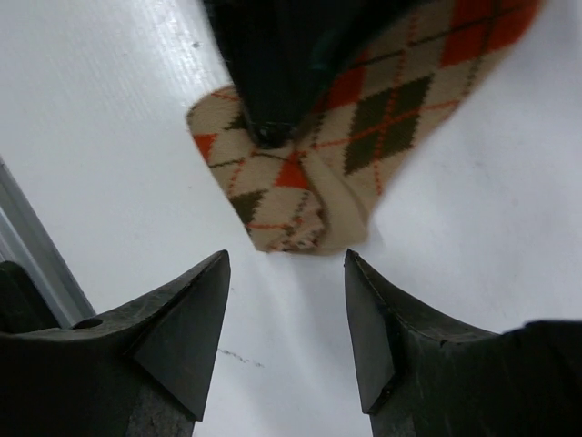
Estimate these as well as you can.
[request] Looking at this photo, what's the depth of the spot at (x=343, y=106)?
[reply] ~18.7 centimeters
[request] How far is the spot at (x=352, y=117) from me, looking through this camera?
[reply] ~18.9 centimeters
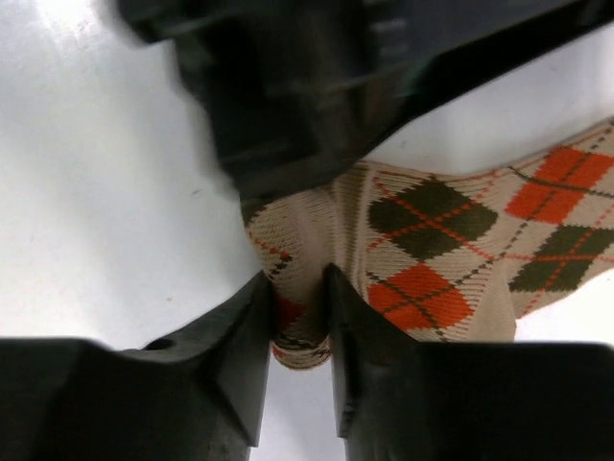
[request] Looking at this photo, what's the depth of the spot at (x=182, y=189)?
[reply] ~13.4 centimeters
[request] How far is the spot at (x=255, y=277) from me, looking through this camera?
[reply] ~13.1 centimeters
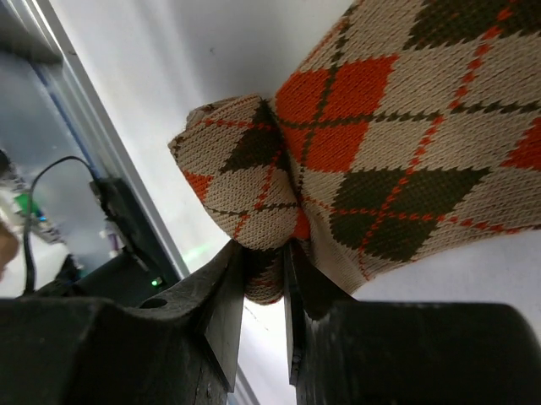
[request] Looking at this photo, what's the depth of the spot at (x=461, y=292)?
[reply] ~11.9 centimeters
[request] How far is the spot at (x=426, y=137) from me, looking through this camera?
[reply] ~8.8 centimeters
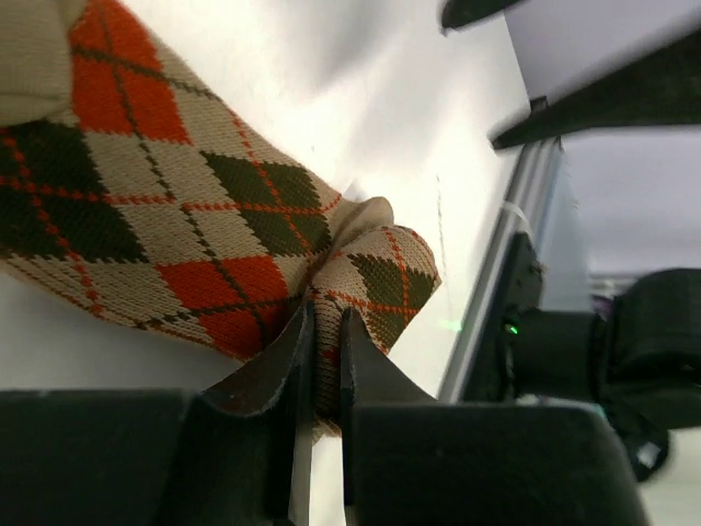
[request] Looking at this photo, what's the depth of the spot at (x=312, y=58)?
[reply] ~18.3 centimeters
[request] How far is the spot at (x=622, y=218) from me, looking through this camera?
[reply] ~53.6 centimeters
